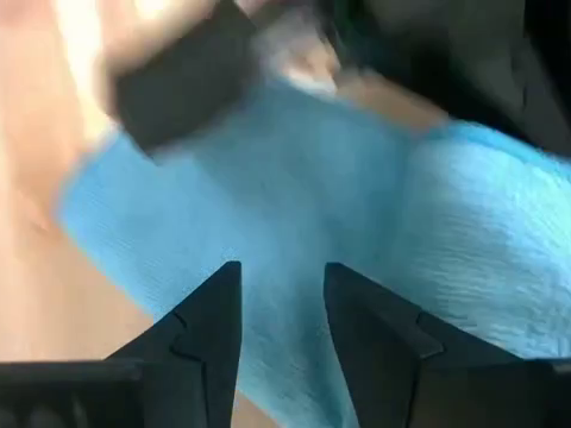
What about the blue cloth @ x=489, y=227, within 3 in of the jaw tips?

Yes

